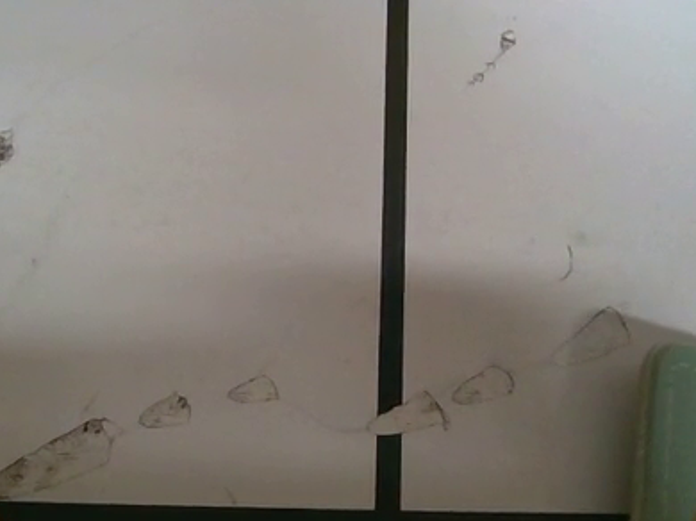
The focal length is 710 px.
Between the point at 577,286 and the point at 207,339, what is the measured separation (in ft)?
0.202

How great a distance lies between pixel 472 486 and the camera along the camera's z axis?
0.108m

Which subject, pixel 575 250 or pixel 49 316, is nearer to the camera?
pixel 49 316

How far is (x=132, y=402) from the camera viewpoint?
0.100m

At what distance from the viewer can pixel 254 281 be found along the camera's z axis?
0.354 ft

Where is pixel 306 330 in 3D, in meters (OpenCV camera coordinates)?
(-0.006, 0.011, 0.108)

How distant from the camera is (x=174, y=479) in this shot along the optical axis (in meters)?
0.099

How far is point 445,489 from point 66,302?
0.063m

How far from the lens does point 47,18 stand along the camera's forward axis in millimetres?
111

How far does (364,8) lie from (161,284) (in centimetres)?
5.9

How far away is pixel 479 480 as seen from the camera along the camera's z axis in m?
0.108

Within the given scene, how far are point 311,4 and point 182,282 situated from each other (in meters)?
0.053

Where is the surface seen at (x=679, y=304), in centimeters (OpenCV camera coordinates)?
(5.7, 0.8, 12.3)

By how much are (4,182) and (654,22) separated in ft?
0.389

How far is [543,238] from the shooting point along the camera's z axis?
0.120 metres

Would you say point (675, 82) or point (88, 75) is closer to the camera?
point (88, 75)

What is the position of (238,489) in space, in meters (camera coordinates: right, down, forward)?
(-0.016, 0.033, 0.101)

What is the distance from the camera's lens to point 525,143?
123 mm

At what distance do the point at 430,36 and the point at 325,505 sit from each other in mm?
80

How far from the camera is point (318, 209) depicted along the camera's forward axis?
113mm
